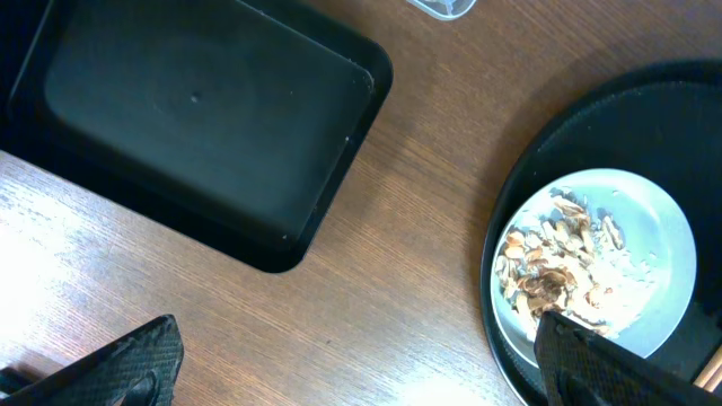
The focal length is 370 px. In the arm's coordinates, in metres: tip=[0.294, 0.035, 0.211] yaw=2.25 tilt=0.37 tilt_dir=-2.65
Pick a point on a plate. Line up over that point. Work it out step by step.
Plate: pixel (654, 227)
Spot straight below the gripper: (342, 220)
Offset right in the picture ≈ 0.281 m
Offset up in the picture ≈ -0.005 m
Picture right, in the arm's axes = (cos(yaw), sin(yaw)) = (cos(2.25), sin(2.25)) = (-0.628, 0.778)
Picture up, in the arm's axes = (-sin(yaw), cos(yaw)) = (-0.778, -0.628)
Move = offset right × picture right + offset up × picture up = 0.281 × (-0.628, 0.778) + (-0.005) × (-0.778, -0.628) = (-0.173, 0.222) m
Goal = tip + move = (0.294, 0.035) + (-0.173, 0.222) = (0.121, 0.257) m
Length of the move = √((-0.173)² + 0.222²) = 0.281 m
Already lined up (within 0.02 m)? 0.281 ≥ 0.02, so no
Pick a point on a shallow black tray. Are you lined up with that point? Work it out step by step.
Shallow black tray: pixel (193, 125)
Spot straight below the gripper: (342, 220)
Offset right in the picture ≈ -0.121 m
Offset up in the picture ≈ 0.077 m
Picture right, in the arm's axes = (cos(yaw), sin(yaw)) = (cos(2.25), sin(2.25)) = (-0.628, 0.778)
Picture up, in the arm's axes = (-sin(yaw), cos(yaw)) = (-0.778, -0.628)
Move = offset right × picture right + offset up × picture up = -0.121 × (-0.628, 0.778) + 0.077 × (-0.778, -0.628) = (0.016, -0.142) m
Goal = tip + move = (0.294, 0.035) + (0.016, -0.142) = (0.310, -0.107) m
Length of the move = √(0.016² + (-0.142)²) = 0.143 m
Lined up (within 0.02 m)? 0.143 ≥ 0.02, so no
